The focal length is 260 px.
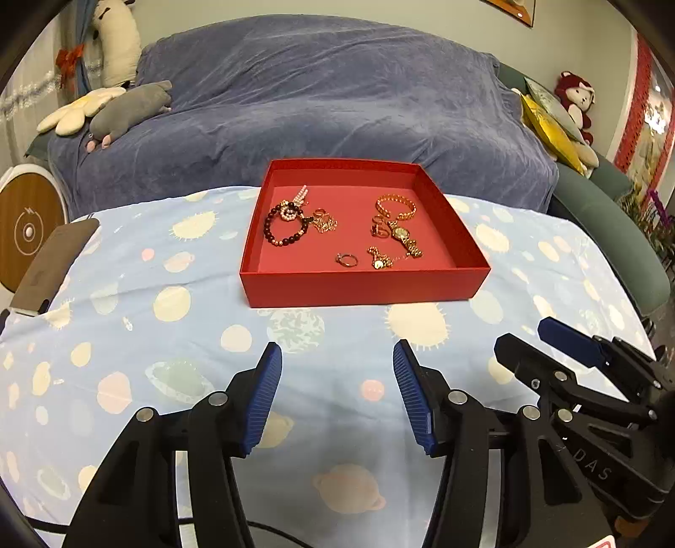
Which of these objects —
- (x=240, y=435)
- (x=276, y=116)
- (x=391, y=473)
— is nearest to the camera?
(x=240, y=435)

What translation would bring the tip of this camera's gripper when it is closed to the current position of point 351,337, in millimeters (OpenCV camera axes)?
(11, 14, 104)

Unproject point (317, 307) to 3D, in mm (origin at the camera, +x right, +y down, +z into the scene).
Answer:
(-21, 23, 252)

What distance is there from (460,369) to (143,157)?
3.353ft

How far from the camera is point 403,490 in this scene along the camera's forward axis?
0.146 meters

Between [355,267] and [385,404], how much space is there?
154 millimetres

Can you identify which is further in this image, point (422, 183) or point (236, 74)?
point (236, 74)

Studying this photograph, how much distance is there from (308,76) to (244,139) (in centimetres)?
49.8

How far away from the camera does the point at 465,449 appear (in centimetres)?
5.4

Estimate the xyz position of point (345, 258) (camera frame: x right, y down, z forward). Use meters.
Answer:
(0.007, -0.029, 0.300)

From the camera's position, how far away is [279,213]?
0.347m

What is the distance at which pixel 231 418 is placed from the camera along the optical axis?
0.231 feet

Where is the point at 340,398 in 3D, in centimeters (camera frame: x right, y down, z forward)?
(0.1, 9.2, 19.6)

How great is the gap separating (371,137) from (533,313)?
69.1 cm

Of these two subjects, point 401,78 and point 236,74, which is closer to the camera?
point 236,74

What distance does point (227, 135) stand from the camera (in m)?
0.668

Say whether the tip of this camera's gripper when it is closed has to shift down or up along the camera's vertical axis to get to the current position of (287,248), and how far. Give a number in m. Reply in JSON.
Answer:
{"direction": "up", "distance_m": 0.077}

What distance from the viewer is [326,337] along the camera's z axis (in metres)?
0.232

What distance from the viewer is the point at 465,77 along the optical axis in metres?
0.944

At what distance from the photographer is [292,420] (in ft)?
0.590

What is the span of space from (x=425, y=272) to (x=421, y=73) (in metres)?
1.267

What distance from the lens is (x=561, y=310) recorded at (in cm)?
27.7

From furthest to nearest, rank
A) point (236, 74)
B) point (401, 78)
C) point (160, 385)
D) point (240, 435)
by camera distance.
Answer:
point (401, 78), point (236, 74), point (160, 385), point (240, 435)

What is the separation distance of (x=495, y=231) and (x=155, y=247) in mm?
517

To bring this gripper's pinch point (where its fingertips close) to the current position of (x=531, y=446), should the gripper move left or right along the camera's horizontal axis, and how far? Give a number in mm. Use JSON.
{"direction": "right", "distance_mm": 55}

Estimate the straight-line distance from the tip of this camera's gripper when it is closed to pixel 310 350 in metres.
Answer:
0.098

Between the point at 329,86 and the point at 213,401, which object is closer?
the point at 213,401
